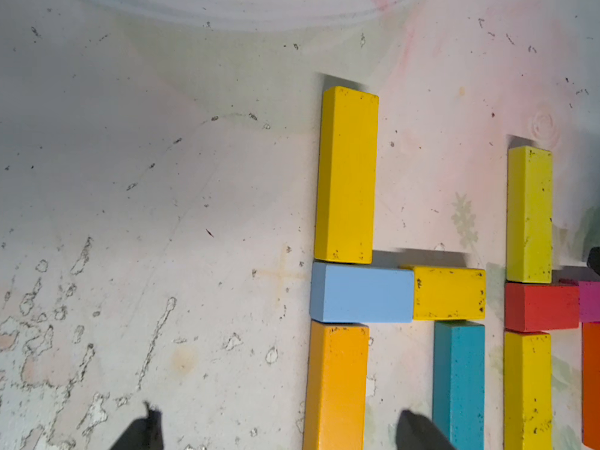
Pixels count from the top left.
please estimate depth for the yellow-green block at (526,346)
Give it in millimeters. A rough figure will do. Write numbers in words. Two hundred seventy-one millimetres
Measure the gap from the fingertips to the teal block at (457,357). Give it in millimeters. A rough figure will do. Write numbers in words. One hundred ninety-one millimetres
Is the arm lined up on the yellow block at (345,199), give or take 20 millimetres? No
